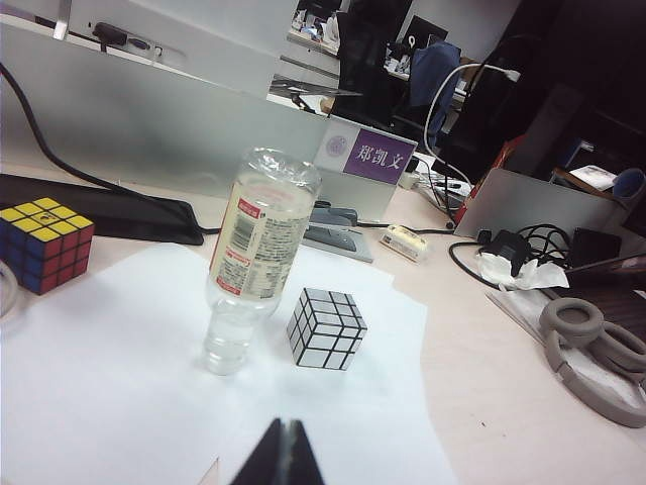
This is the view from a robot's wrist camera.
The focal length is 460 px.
Input: Give your best guess for how wide the bottle located at 257,254 is.
Output: 6.1 centimetres.
Input: I want to know how far the bottle located at 257,254 is from the camera.
Output: 33.9 centimetres.
